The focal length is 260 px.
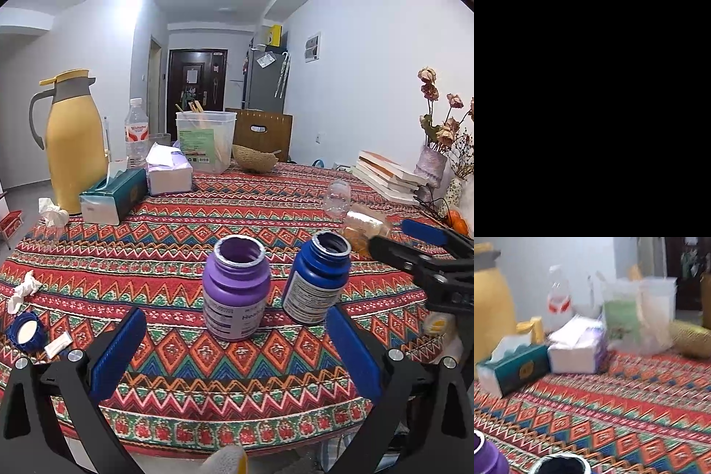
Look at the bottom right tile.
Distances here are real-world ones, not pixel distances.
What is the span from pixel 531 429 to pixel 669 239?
15.856 feet

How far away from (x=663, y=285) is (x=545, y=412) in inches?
15.97

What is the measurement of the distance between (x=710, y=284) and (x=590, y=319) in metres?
0.76

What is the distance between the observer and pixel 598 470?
10.74 inches

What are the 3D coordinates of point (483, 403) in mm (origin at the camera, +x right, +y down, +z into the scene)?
(-210, 86, 455)

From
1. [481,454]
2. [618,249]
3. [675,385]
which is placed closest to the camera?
[481,454]

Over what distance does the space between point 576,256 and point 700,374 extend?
8.833ft

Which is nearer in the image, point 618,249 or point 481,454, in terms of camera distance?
point 481,454

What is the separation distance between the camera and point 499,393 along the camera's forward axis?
1.513ft

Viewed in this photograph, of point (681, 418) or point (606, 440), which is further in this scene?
point (681, 418)

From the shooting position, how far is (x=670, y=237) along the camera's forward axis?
430.6 centimetres

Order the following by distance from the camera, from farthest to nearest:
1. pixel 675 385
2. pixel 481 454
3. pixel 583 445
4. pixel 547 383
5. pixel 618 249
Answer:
1. pixel 618 249
2. pixel 547 383
3. pixel 675 385
4. pixel 583 445
5. pixel 481 454

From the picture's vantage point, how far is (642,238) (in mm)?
3515

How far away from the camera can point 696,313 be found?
424.7cm

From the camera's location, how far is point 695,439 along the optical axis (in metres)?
0.30

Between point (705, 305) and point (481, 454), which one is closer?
point (481, 454)

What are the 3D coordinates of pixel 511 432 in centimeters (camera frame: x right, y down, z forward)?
(-12.3, 11.3, 35.9)

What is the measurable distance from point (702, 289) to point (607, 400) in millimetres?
932

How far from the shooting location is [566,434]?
13.55 inches

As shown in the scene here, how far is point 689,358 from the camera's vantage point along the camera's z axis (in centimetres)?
56.3

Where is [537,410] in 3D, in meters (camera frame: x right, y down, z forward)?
(-0.093, 0.089, 0.413)

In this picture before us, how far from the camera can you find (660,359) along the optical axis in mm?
570

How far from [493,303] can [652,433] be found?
16.55 inches
